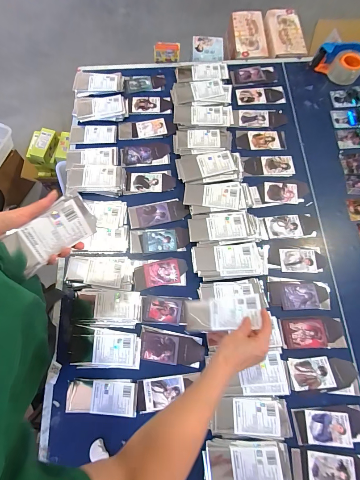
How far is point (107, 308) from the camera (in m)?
0.642
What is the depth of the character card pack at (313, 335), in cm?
63.0
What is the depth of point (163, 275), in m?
0.679
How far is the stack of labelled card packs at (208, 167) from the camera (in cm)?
76.2
